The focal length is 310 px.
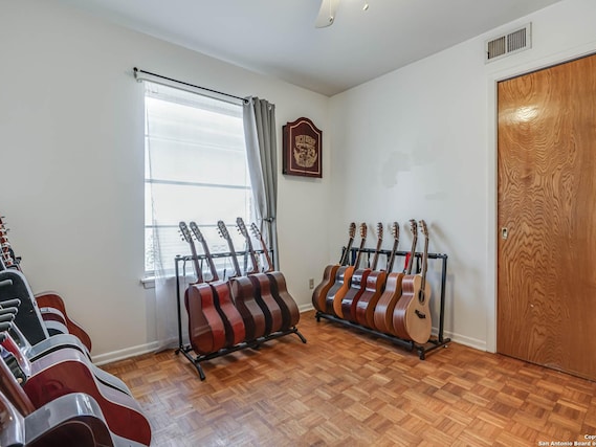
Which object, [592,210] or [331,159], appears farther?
[331,159]

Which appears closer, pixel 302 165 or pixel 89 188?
pixel 89 188

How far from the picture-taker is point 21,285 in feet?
4.52

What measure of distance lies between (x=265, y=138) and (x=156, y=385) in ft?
7.63

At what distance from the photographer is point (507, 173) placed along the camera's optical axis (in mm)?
2470

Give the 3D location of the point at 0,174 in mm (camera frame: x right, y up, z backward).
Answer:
(-1911, 317, -1939)

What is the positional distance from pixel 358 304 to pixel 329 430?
4.26 ft

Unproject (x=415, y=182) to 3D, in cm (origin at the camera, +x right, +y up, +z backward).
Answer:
(115, 40, -303)

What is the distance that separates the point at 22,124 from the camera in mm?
2003

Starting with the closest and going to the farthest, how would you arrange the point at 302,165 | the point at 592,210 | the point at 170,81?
1. the point at 592,210
2. the point at 170,81
3. the point at 302,165

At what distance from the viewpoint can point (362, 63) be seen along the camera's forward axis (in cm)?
304

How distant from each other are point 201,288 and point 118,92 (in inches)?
65.0

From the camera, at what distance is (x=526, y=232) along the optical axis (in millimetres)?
2387

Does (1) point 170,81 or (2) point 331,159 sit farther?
(2) point 331,159

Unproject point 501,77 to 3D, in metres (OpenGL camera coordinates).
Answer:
(1.62, 1.16, -2.47)

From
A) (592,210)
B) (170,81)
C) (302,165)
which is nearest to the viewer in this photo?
(592,210)

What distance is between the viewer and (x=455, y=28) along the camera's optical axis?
8.17ft

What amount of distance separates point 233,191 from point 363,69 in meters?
1.84

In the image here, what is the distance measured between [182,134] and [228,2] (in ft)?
3.58

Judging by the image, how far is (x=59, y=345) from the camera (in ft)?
3.96

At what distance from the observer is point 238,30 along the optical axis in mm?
2508

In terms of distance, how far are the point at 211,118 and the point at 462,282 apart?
2.72 meters

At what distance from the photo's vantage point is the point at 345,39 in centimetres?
261
